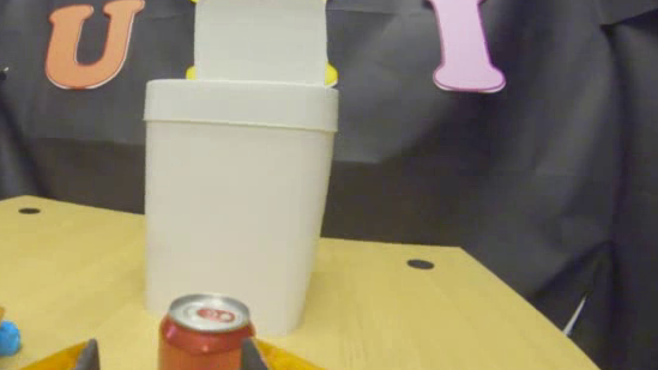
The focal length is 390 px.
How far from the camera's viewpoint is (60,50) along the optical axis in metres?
0.810

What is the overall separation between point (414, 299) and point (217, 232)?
0.333m

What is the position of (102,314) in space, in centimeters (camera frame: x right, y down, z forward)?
(-24.4, 17.4, 35.7)

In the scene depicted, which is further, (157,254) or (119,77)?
(119,77)

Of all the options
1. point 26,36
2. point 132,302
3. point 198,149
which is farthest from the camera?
point 26,36

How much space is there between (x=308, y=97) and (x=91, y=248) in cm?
48.2

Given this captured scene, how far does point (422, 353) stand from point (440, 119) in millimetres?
567

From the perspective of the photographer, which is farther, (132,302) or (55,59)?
(55,59)

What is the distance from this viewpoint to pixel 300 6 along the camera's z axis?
506 mm

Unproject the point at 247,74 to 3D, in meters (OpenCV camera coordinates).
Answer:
(-0.110, -0.181, 0.527)

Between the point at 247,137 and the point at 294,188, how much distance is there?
71 millimetres

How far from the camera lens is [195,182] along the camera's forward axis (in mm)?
359

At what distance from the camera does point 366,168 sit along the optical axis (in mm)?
830

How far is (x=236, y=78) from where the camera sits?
1.728ft

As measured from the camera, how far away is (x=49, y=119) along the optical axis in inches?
32.23

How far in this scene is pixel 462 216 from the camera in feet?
2.775

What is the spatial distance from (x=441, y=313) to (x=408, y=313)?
53 mm

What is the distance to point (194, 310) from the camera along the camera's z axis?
236mm

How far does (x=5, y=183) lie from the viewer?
83.2 cm

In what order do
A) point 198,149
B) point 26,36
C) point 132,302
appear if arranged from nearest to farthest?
point 198,149 < point 132,302 < point 26,36

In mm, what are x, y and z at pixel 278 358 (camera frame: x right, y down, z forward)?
(-14, 75, 133)

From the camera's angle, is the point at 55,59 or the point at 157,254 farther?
the point at 55,59

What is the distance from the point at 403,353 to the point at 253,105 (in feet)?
1.110
